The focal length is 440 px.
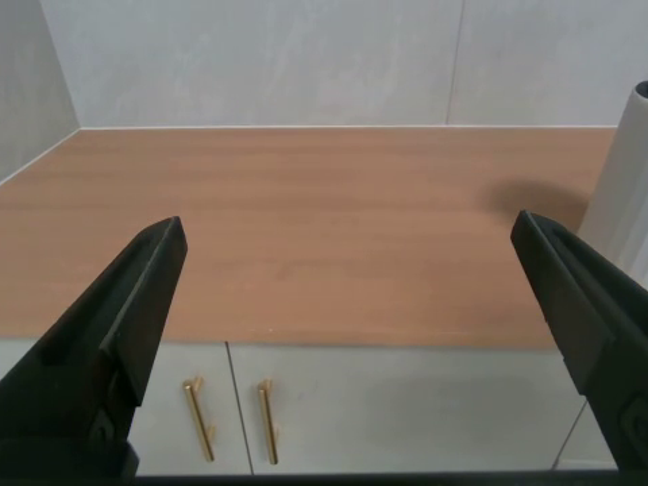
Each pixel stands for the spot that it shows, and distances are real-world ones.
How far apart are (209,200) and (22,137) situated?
1.269ft

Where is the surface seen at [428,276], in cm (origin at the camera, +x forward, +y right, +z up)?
(49.0, 11.5, -3.7)

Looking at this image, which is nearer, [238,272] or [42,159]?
[238,272]

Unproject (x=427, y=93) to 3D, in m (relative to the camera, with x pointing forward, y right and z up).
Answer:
(0.892, 0.207, 0.302)

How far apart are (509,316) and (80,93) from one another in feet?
2.976

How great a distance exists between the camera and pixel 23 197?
66.0cm

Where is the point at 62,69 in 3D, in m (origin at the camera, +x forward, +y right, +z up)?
(0.860, -0.520, 0.345)

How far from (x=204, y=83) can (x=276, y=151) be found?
22.8 cm

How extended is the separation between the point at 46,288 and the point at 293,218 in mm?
305

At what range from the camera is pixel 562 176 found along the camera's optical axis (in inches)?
28.28

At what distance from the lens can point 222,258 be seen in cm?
52.1

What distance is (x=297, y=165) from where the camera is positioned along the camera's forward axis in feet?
2.482

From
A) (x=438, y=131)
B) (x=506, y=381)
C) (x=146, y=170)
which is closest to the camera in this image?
(x=506, y=381)

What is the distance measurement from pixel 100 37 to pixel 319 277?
699 mm

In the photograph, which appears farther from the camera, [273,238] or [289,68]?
[289,68]

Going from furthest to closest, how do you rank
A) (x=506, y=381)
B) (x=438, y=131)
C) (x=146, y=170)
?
(x=438, y=131)
(x=146, y=170)
(x=506, y=381)

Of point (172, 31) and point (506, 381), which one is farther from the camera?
point (172, 31)

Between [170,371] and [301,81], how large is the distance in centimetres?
62.7

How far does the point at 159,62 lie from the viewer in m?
0.861

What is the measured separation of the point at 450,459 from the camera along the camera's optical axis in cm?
58.0

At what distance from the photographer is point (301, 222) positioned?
1.947 ft

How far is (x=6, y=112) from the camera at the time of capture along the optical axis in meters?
0.712

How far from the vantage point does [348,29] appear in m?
0.825
